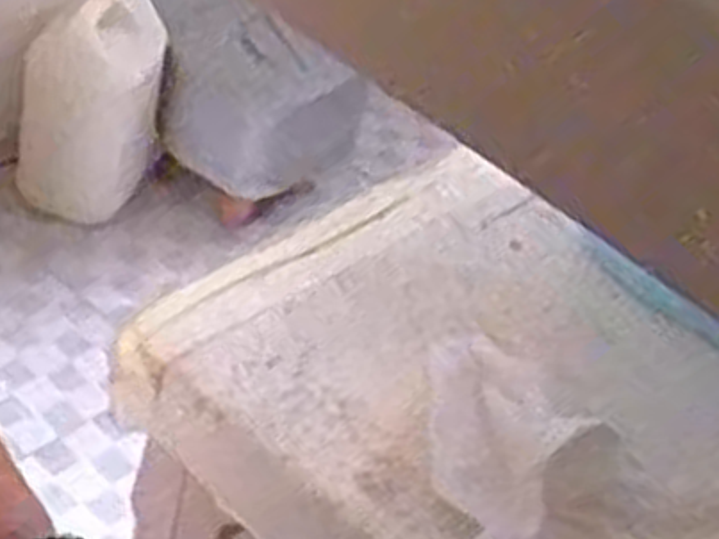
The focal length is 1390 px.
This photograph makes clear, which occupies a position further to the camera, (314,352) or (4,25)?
(4,25)

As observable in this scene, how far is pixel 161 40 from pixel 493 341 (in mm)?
1503

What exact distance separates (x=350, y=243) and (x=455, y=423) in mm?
129

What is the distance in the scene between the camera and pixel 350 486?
0.568 metres

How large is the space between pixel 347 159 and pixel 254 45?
1.019 feet

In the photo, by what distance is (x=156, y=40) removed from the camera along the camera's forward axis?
204.0 cm

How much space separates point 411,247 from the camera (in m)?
0.705

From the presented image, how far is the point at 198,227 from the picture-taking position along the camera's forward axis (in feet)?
6.968

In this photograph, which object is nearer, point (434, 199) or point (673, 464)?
point (673, 464)

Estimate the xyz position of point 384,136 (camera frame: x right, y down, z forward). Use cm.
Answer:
(4.1, -22.2, 234.5)

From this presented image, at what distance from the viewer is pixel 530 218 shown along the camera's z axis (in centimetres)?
74.4

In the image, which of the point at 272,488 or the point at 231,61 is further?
the point at 231,61

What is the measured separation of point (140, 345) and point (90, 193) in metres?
1.511

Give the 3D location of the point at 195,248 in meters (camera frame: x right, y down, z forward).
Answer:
(-0.249, -0.031, 2.116)

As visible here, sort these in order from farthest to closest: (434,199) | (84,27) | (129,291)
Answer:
(129,291) → (84,27) → (434,199)

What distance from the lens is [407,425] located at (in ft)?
1.967

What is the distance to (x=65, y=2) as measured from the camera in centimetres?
191.0

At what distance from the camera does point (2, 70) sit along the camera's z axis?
6.535ft

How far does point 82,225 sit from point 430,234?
4.853 ft

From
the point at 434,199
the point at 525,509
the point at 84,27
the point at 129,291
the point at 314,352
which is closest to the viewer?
the point at 525,509

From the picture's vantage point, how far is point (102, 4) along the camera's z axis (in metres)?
1.959

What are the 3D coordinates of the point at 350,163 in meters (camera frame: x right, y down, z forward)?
(-0.015, -0.180, 2.378)

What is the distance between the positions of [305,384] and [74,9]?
1.413 meters
